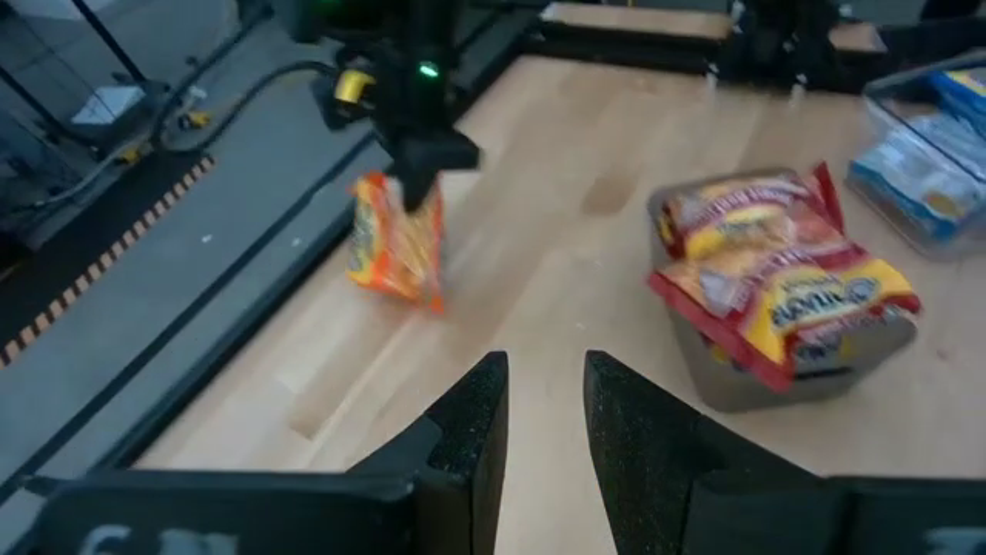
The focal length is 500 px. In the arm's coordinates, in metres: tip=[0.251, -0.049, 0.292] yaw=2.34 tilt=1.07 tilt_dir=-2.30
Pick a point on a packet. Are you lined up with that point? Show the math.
Packet: pixel (395, 247)
Going straight down, the gripper lands: below the picture
Gap right in the picture ≈ -0.146 m
Gap up in the picture ≈ 0.297 m
Picture right, in the arm's axes = (cos(yaw), sin(yaw)) = (cos(2.34), sin(2.34)) = (-0.696, 0.718)
Picture up, in the arm's axes = (-sin(yaw), cos(yaw)) = (-0.718, -0.696)
Move = gap right * picture right + gap up * picture up = -0.146 * (-0.696, 0.718) + 0.297 * (-0.718, -0.696) = (-0.112, -0.312) m
New position = tip + move = (0.251, -0.049) + (-0.112, -0.312) = (0.139, -0.361) m
Length of the move = sqrt((-0.112)^2 + (-0.312)^2) = 0.331 m
Lined up (within 0.02 m)? 0.331 >= 0.02, so no
